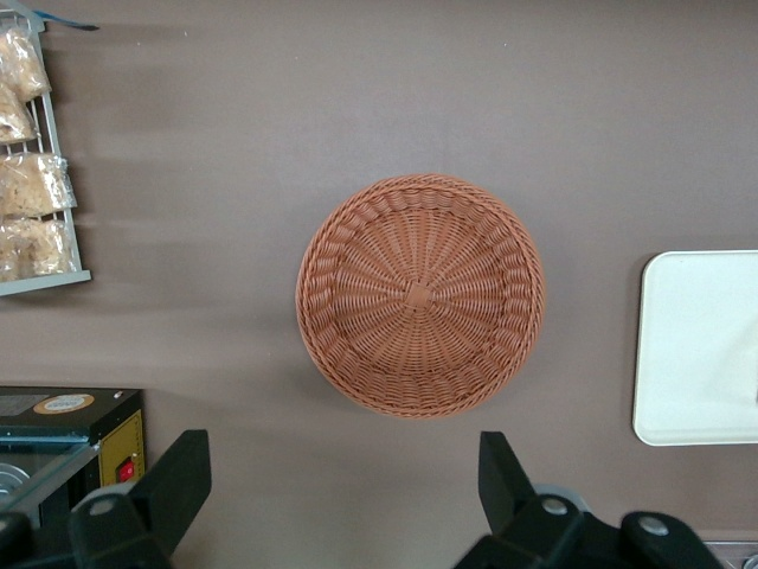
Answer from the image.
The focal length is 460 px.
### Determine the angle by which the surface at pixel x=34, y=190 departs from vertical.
around 86 deg

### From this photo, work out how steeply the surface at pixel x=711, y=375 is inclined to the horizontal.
around 1 deg

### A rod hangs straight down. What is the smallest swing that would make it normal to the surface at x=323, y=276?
around 53 deg

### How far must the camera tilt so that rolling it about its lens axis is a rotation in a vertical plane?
around 82 deg

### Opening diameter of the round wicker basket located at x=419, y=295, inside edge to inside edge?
around 27.4 cm

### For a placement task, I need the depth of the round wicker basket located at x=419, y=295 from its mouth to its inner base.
around 4.7 cm

